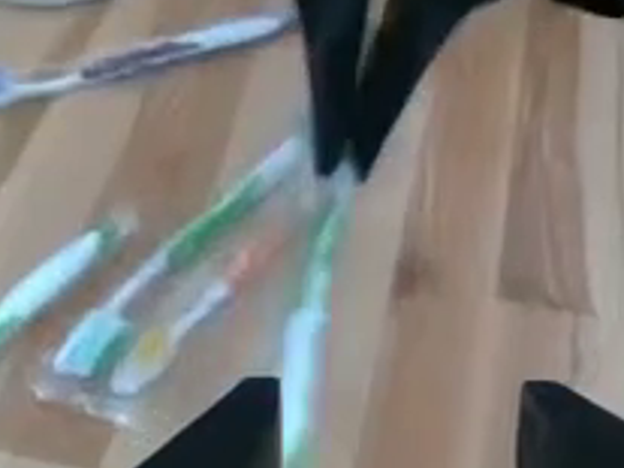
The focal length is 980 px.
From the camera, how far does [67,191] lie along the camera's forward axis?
1.414ft

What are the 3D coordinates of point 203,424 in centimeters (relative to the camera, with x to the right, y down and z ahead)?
(-1.0, 1.8, 9.1)

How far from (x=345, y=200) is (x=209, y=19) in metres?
0.149

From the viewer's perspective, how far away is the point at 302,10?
11.71 inches

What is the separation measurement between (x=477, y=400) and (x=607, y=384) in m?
0.053

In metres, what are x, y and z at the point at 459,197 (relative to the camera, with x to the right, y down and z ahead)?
(0.066, -0.016, 0.442)

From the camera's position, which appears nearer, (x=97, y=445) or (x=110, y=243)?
(x=97, y=445)

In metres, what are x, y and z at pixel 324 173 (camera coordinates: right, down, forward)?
(0.003, -0.018, 0.287)

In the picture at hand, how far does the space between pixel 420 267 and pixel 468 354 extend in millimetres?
47

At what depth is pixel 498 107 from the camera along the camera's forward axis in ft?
1.597

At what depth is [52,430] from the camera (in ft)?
1.152

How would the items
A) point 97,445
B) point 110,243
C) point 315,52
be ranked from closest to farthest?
point 315,52 < point 97,445 < point 110,243

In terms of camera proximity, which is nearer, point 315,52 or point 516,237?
point 315,52

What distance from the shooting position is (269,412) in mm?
96

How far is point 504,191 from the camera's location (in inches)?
17.60

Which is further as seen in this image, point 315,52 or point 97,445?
point 97,445

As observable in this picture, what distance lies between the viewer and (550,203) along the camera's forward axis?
1.457 feet

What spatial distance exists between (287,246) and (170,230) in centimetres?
5.1

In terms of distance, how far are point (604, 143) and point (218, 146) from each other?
185mm

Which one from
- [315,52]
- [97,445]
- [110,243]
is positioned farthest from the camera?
[110,243]

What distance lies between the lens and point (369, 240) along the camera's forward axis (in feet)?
1.384

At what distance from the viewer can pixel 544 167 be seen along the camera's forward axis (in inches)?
18.09

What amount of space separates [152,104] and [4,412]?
177 millimetres
